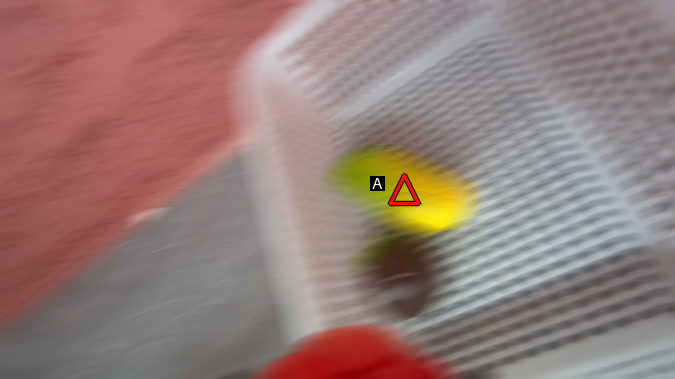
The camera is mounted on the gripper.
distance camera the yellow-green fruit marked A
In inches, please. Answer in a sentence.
In this image, the depth of the yellow-green fruit marked A is roughly 10.1 inches.
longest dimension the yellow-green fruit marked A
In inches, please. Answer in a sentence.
The maximum extent of the yellow-green fruit marked A is roughly 4.5 inches.
